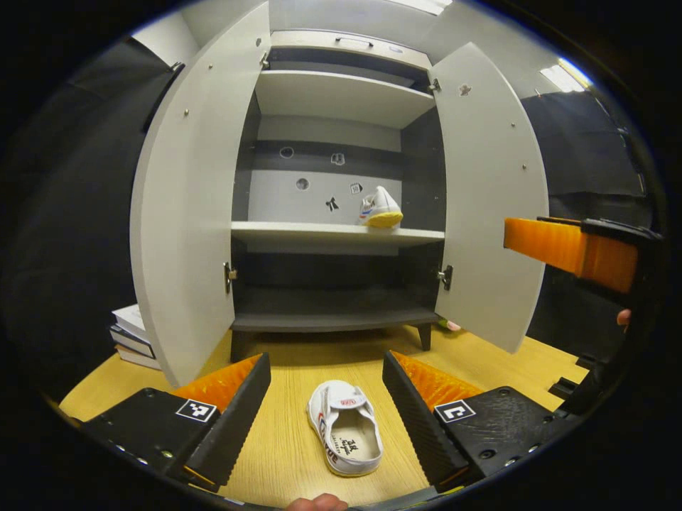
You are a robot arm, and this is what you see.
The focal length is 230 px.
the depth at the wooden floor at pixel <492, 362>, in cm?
Approx. 38.2 cm
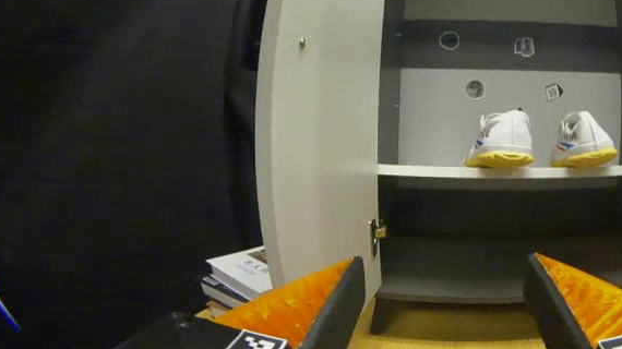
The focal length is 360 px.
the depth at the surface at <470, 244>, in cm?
Approx. 55.2 cm
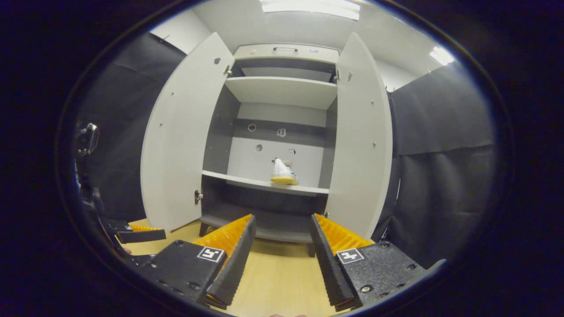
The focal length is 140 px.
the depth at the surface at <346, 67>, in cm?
Approx. 34.7 cm
